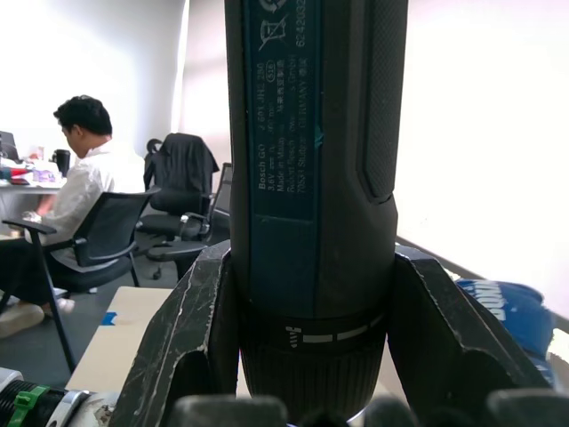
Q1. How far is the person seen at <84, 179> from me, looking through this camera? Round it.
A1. 150 centimeters

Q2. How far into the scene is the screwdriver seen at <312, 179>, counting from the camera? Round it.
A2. 6 centimeters

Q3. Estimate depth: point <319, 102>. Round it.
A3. 6 centimeters

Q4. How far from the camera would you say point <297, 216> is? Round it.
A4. 6 centimeters

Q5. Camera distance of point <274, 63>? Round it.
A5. 6 centimeters

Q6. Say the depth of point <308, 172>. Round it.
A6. 6 centimeters

